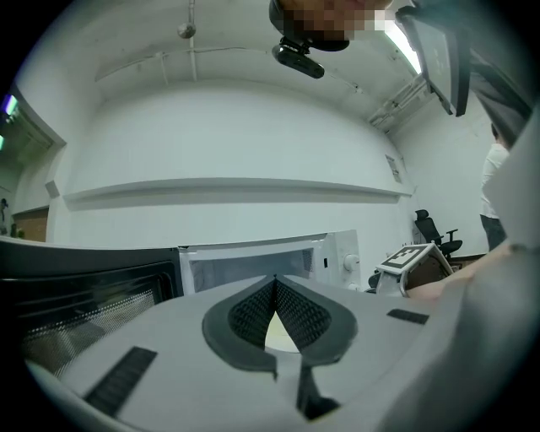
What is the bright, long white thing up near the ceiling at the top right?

A ceiling light

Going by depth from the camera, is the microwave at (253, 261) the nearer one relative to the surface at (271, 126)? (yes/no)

yes

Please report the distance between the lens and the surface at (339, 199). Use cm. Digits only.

134.5

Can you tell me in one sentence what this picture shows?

A fisheye view from a gripper with dark, textured fingers shows a microwave with its door open in a white-walled room, with an office chair and part of a person off to the right.

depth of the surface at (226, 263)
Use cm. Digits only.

48.3

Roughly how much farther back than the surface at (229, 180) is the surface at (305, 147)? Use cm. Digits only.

21.8

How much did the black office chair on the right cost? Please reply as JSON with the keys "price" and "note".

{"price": null, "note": "The photo doesn't show what the chair cost, so I can't tell."}

